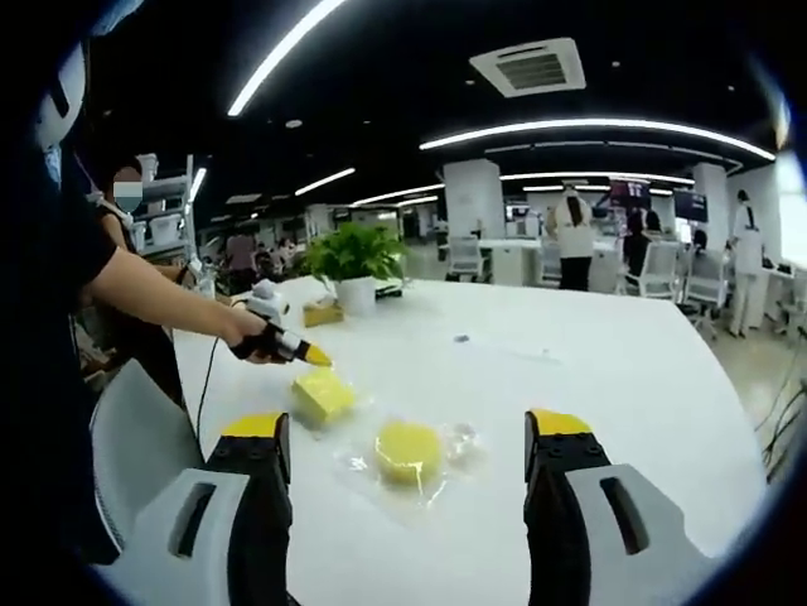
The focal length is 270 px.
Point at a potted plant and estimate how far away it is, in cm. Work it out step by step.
Pixel: (357, 255)
Endpoints: (334, 283), (386, 231)
Span in pixels = √((386 − 334)² + (283 − 231)²) = 74 px
Physical span ≈ 25.1 cm
Distance from the camera = focal length × physical span ÷ span in pixels = 270 × 25.1 ÷ 74 = 91.6 cm
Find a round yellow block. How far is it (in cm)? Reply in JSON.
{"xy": [407, 447], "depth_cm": 27.4}
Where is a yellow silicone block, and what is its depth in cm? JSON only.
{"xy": [323, 397], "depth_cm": 37.7}
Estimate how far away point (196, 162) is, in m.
2.719
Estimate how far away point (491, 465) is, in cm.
26.8
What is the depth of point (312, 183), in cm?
494.0
